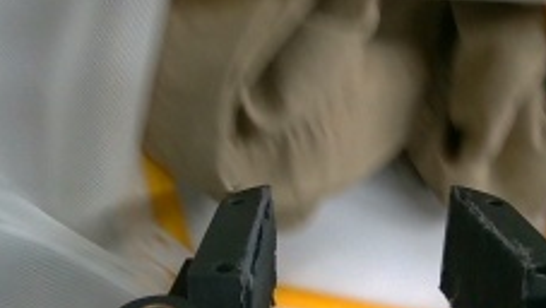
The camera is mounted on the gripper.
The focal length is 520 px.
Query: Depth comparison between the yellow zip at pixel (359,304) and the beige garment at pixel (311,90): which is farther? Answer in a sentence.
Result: Comparing how far the yellow zip at pixel (359,304) and the beige garment at pixel (311,90) are from the camera, the farther is the yellow zip.
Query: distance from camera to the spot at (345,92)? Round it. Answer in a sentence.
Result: From where the picture was taken, the spot at (345,92) is about 5 in away.
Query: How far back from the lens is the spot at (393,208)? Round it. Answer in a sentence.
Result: Relative to the camera, the spot at (393,208) sits at a depth of 7 in.
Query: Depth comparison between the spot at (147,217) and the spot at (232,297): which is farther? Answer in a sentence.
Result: Ranking the spot at (147,217) and the spot at (232,297) by depth, the farther comes out as the spot at (147,217).
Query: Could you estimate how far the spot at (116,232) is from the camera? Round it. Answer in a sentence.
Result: The spot at (116,232) lies at roughly 5 in from the camera.
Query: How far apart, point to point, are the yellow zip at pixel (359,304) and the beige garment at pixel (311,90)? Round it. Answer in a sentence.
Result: Between the yellow zip at pixel (359,304) and the beige garment at pixel (311,90), the distance is 3 in.
